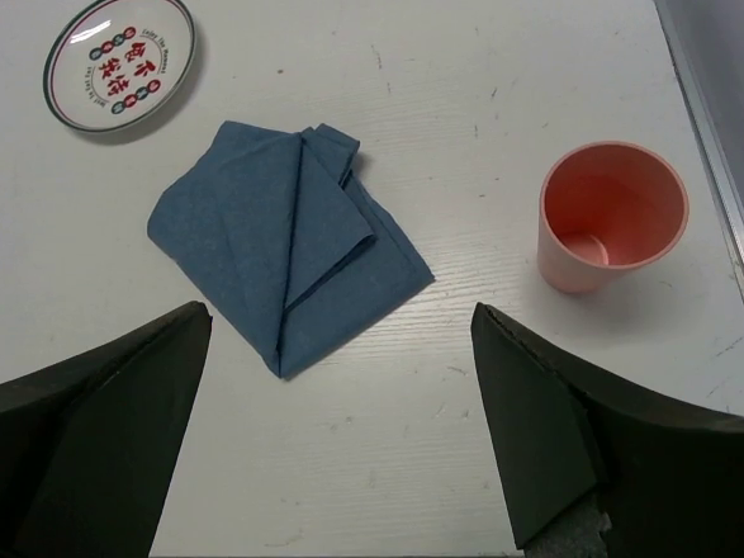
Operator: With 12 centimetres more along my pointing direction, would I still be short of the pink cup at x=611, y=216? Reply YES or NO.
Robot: YES
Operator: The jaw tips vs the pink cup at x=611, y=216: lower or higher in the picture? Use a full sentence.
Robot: In the picture, the jaw tips appear lower than the pink cup at x=611, y=216.
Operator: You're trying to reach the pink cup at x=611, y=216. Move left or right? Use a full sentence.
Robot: Aligning the TCP with the pink cup at x=611, y=216 requires a shift to the right.
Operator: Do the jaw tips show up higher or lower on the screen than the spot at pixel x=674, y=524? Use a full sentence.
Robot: In the camera image, the jaw tips appear higher than the spot at pixel x=674, y=524.
